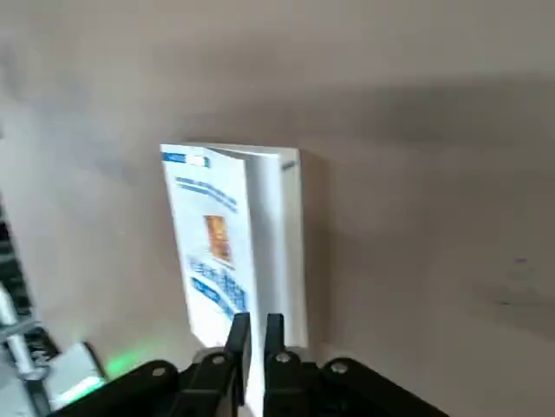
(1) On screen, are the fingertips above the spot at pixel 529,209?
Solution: No.
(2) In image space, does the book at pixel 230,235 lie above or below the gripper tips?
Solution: In the image, the book at pixel 230,235 is above the gripper tips.
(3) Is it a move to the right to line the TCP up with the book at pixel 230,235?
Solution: No
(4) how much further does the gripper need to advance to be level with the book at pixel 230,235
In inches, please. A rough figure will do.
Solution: The book at pixel 230,235 is 5 in ahead.
